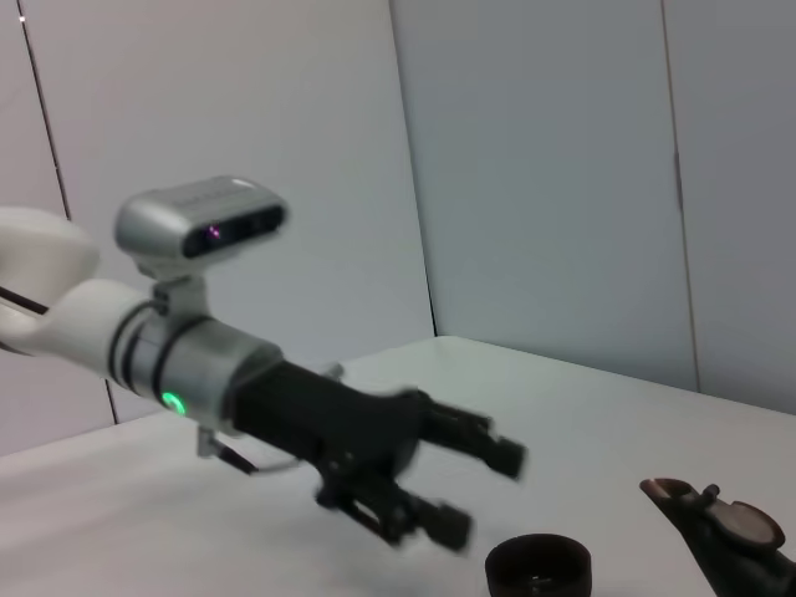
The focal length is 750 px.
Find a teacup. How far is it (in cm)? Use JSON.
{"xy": [537, 566], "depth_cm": 38.0}
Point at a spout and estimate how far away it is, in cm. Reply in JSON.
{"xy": [721, 530], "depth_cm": 25.9}
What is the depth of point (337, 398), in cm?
37.1
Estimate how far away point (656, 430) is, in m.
0.576
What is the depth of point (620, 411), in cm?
62.9
